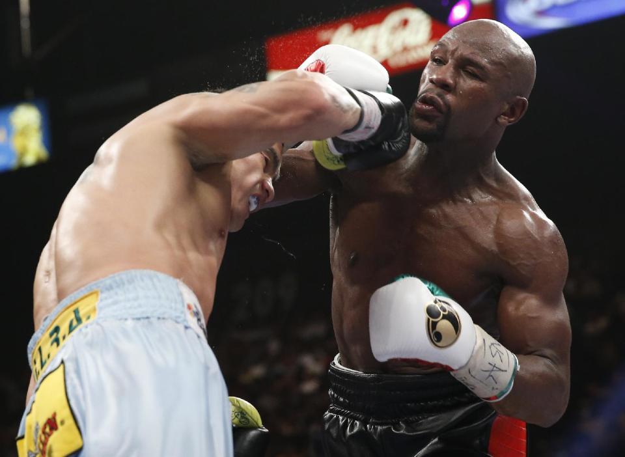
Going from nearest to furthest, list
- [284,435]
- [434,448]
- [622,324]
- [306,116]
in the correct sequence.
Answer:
[306,116] → [434,448] → [622,324] → [284,435]

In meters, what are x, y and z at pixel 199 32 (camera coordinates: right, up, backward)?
(-0.90, 1.55, -6.34)

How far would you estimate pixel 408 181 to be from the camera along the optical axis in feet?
8.06

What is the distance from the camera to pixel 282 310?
20.0 feet

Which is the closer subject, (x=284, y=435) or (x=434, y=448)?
(x=434, y=448)

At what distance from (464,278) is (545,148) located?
9.22 feet

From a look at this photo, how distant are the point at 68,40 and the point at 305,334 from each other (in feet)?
11.9

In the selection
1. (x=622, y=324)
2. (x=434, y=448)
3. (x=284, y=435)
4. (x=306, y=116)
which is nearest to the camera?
(x=306, y=116)

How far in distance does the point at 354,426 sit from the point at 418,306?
2.02 feet

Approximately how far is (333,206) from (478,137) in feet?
1.69

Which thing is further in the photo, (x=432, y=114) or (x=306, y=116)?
(x=432, y=114)

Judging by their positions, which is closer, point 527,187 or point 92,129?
point 527,187

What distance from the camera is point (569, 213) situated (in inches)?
190

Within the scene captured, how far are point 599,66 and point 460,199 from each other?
9.01ft

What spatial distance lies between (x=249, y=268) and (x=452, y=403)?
13.1 ft

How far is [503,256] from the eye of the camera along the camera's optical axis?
90.8 inches

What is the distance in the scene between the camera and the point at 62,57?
24.1ft

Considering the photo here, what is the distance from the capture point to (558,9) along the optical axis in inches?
182

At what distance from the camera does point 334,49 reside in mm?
2303

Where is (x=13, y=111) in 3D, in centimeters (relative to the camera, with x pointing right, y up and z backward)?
(-284, 111, -759)

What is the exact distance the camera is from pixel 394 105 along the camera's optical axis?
215cm

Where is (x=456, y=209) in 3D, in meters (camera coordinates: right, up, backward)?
(0.44, 0.06, -2.43)

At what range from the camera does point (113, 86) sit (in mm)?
6918
